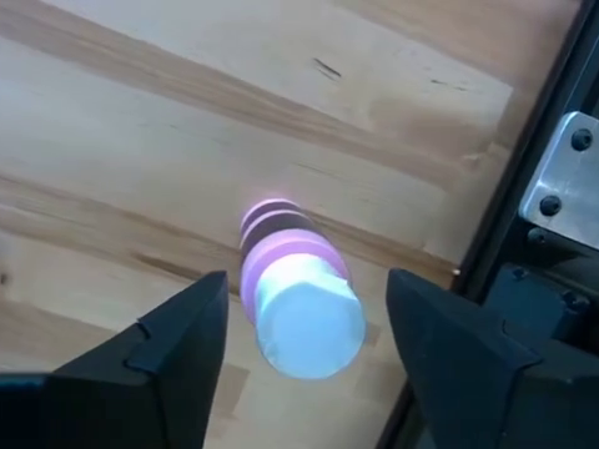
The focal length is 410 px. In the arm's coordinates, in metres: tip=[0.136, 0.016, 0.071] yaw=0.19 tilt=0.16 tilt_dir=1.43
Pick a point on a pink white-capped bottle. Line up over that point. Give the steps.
Pink white-capped bottle: at (298, 306)
Spot straight below the gripper: (318, 289)
Error right in the image ≈ -0.007 m
Error up in the image ≈ 0.002 m
Image right, in the arm's axes = (cos(yaw), sin(yaw)) = (cos(0.19), sin(0.19)) = (0.982, 0.189)
Image up, in the arm's axes = (-sin(yaw), cos(yaw)) = (-0.189, 0.982)
Move = error right · image right + error up · image up = -0.007 · (0.982, 0.189) + 0.002 · (-0.189, 0.982) = (-0.007, 0.001) m
Goal = tip + move = (0.136, 0.016) + (-0.007, 0.001) = (0.129, 0.017) m
Length of the move = √((-0.007)² + 0.001²) = 0.007 m
Lined up already (within 0.02 m)? 0.007 < 0.02, so yes
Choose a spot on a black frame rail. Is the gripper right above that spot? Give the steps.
Black frame rail: at (530, 237)
Spot straight below the gripper: (318, 289)
Error right in the image ≈ 0.103 m
Error up in the image ≈ -0.003 m
Image right, in the arm's axes = (cos(yaw), sin(yaw)) = (cos(0.19), sin(0.19)) = (0.982, 0.189)
Image up, in the arm's axes = (-sin(yaw), cos(yaw)) = (-0.189, 0.982)
Move = error right · image right + error up · image up = 0.103 · (0.982, 0.189) + (-0.003) · (-0.189, 0.982) = (0.102, 0.017) m
Goal = tip + move = (0.136, 0.016) + (0.102, 0.017) = (0.238, 0.033) m
Length of the move = √(0.102² + 0.017²) = 0.103 m
Lined up (within 0.02 m)? 0.103 ≥ 0.02, so no
